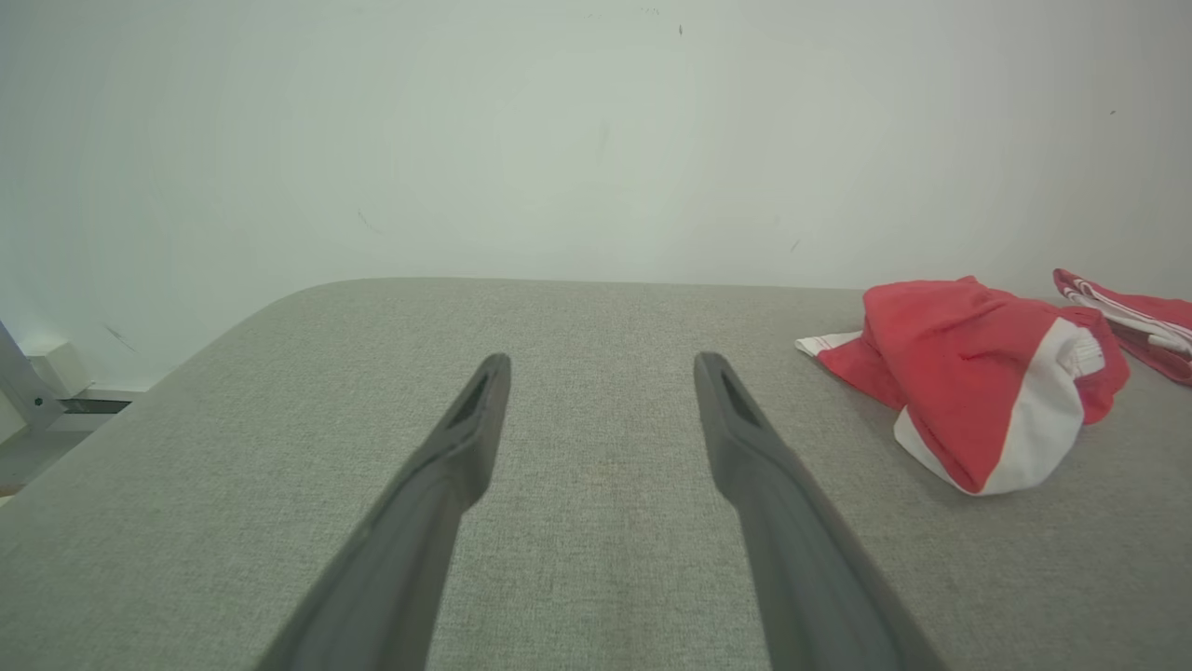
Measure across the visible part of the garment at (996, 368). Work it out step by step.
Real span ~ 12.7 cm
Opposite edges: (904, 281), (1074, 442)
Span in pixels = sqrt((1074 - 904)**2 + (442 - 281)**2) = 234 px
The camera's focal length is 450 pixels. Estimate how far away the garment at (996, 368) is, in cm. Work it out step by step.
Distance from the camera = focal length * real span / span in pixels = 450 * 12.7 / 234 = 24.4 cm
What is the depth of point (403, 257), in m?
0.620
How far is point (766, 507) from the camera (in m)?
0.071
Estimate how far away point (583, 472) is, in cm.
23.8
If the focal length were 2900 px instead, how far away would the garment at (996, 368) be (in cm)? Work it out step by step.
Distance from the camera = focal length * real span / span in pixels = 2900 * 12.7 / 234 = 157.4 cm
